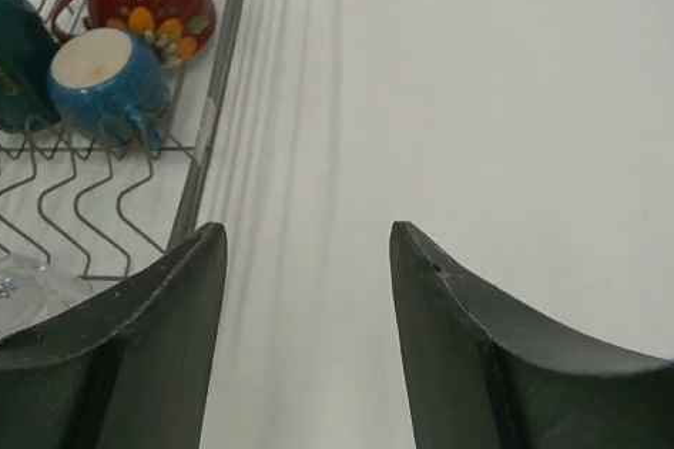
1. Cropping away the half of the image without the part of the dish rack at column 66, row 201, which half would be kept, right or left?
Left.
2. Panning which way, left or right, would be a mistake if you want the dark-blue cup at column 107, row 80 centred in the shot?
Right.
